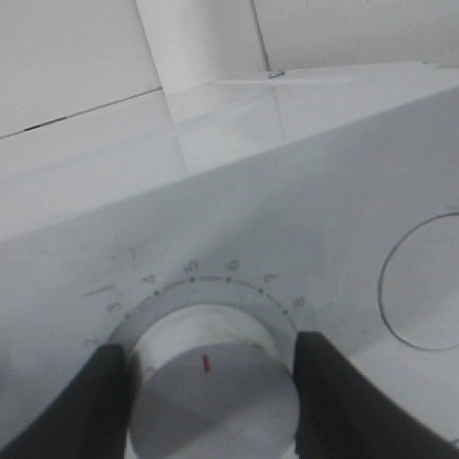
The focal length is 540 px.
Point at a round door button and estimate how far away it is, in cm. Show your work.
Position in the image: (447, 281)
Opposite edges: (445, 214), (445, 349)
Size in the image = 349 − 214 = 135 px
True size ≈ 3.5 cm
Distance = focal length × true size ÷ size in the image = 540 × 3.5 ÷ 135 = 14.0 cm
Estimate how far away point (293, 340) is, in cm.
13.0
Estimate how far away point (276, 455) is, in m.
0.117
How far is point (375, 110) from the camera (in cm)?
12.4
